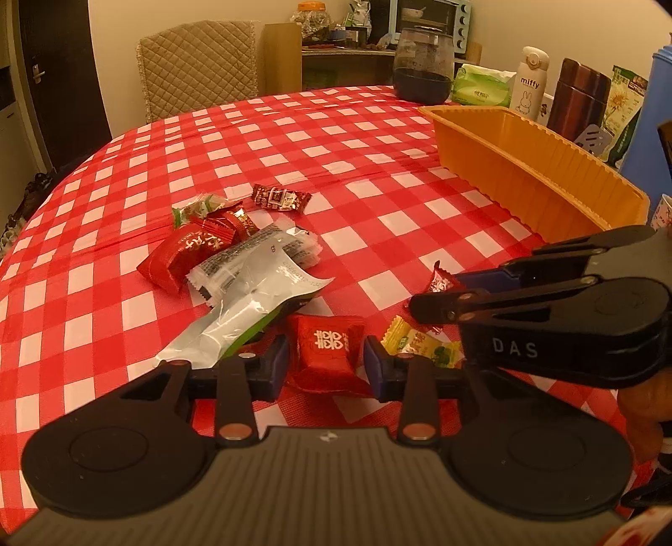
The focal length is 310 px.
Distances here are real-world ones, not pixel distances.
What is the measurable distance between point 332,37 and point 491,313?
1.26 m

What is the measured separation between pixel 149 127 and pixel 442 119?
482mm

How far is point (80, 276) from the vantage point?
20.6cm

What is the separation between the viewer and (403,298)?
205 mm

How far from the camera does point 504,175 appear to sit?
0.26 meters

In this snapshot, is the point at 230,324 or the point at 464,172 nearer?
the point at 230,324

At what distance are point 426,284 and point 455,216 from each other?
97 millimetres

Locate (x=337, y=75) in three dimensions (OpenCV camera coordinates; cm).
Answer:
(5.3, -90.5, 130.3)

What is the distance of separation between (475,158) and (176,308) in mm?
302

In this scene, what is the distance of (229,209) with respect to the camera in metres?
0.23

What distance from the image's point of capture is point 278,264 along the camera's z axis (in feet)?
0.63

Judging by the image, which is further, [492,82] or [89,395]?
[492,82]

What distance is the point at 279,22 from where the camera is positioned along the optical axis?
1.02m

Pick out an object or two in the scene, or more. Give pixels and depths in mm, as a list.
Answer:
- red square packet (329, 352): 140 mm

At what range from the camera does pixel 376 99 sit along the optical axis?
548mm

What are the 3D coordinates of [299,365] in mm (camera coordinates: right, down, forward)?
(-12, 46, 138)

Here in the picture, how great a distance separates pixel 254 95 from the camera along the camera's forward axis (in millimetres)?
1020

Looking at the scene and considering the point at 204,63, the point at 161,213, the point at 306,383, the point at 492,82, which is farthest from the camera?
the point at 204,63
